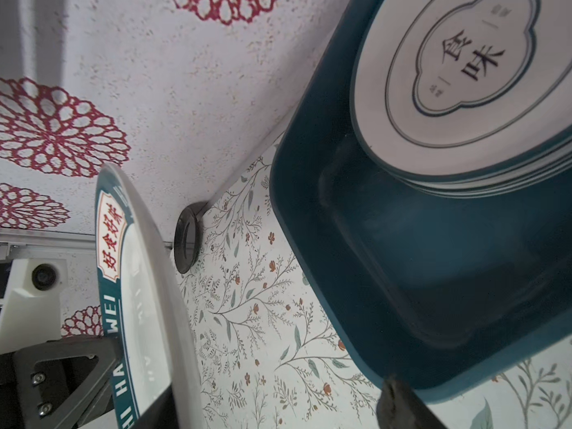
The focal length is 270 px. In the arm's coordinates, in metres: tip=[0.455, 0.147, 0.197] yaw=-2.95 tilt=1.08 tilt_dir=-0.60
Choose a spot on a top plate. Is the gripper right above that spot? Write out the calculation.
Top plate: pixel (492, 77)
Where the gripper would land: (471, 346)
Offset right in the image ~ 0.046 m
Offset up in the image ~ 0.152 m
Image right, in the arm's axes = (cos(yaw), sin(yaw)) = (cos(-2.95), sin(-2.95)) = (-0.982, -0.190)
Image up, in the arm's axes = (-sin(yaw), cos(yaw)) = (0.190, -0.982)
Move = offset right * image right + offset up * image up = 0.046 * (-0.982, -0.190) + 0.152 * (0.190, -0.982) = (-0.016, -0.158) m
Goal = tip + move = (0.455, 0.147) + (-0.016, -0.158) = (0.439, -0.011) m
Length of the move = sqrt((-0.016)**2 + (-0.158)**2) = 0.159 m
Lined up (within 0.02 m)? 0.159 >= 0.02, so no
